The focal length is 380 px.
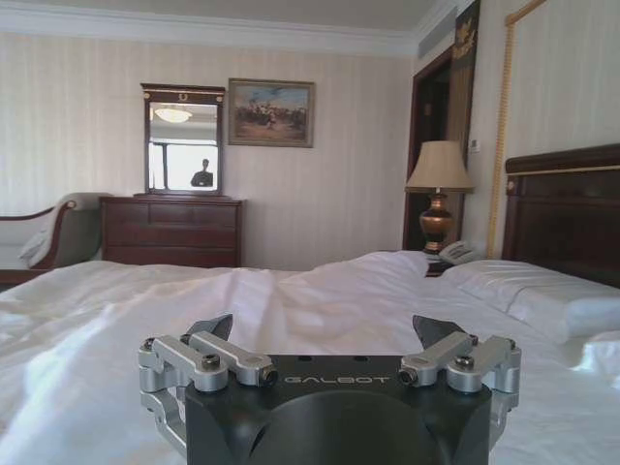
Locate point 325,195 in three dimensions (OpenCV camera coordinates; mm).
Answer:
(193, -386, 3661)

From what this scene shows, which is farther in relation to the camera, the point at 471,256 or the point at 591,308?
the point at 471,256

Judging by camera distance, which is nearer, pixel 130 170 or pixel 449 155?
pixel 449 155

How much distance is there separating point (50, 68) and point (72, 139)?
0.64 m

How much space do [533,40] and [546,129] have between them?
501 mm

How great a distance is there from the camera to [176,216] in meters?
3.11

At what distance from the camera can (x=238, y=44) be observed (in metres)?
3.43

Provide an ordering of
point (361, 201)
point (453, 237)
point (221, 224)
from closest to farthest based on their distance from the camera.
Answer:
point (453, 237), point (221, 224), point (361, 201)

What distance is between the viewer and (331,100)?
3559 mm

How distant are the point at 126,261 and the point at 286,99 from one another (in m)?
2.01

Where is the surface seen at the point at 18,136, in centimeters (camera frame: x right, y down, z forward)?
(-257.8, -89.2, 337.5)

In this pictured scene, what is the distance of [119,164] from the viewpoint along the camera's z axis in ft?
11.38

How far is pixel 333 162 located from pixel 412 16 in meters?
1.39

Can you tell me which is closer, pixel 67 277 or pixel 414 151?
pixel 67 277

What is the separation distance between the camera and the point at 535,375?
0.88 metres

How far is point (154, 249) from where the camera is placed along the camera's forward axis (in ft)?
10.25

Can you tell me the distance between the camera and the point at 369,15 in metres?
3.21

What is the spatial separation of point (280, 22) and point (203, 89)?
0.92m

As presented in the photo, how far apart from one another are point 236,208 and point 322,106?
4.262ft

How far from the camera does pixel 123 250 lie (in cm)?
310.8

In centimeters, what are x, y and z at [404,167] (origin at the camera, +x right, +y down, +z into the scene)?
(95.6, -66.2, 368.1)

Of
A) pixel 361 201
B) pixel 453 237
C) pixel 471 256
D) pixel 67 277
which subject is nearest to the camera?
pixel 67 277

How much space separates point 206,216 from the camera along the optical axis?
3126 millimetres
